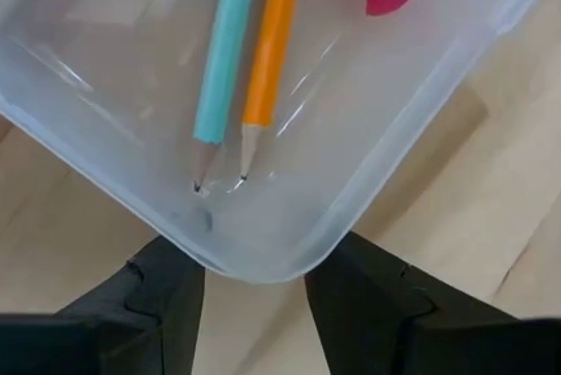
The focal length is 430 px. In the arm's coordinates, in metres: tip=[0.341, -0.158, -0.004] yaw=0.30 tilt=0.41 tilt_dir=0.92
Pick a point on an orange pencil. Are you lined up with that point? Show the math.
Orange pencil: pixel (263, 119)
Going straight down, the gripper lands at: (245, 222)
Gap right in the image ≈ 0.002 m
Gap up in the image ≈ 0.029 m
Image right, in the arm's axes = (cos(yaw), sin(yaw)) = (cos(0.30), sin(0.30)) = (0.955, 0.296)
Image up, in the arm's axes = (-sin(yaw), cos(yaw)) = (-0.296, 0.955)
Move = gap right × image right + gap up × image up = 0.002 × (0.955, 0.296) + 0.029 × (-0.296, 0.955) = (-0.007, 0.028) m
New position = tip + move = (0.341, -0.158) + (-0.007, 0.028) = (0.334, -0.130) m
Distance to move = √((-0.007)² + 0.028²) = 0.029 m
Lined up (within 0.02 m)? 0.029 ≥ 0.02, so no
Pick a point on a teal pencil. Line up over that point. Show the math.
Teal pencil: pixel (220, 54)
Going straight down, the gripper lands at: (245, 222)
Gap right in the image ≈ -0.009 m
Gap up in the image ≈ 0.045 m
Image right, in the arm's axes = (cos(yaw), sin(yaw)) = (cos(0.30), sin(0.30)) = (0.955, 0.296)
Image up, in the arm's axes = (-sin(yaw), cos(yaw)) = (-0.296, 0.955)
Move = gap right × image right + gap up × image up = -0.009 × (0.955, 0.296) + 0.045 × (-0.296, 0.955) = (-0.022, 0.040) m
New position = tip + move = (0.341, -0.158) + (-0.022, 0.040) = (0.319, -0.118) m
Distance to move = √((-0.022)² + 0.040²) = 0.046 m
Lined up before moving (within 0.02 m)? 0.046 ≥ 0.02, so no
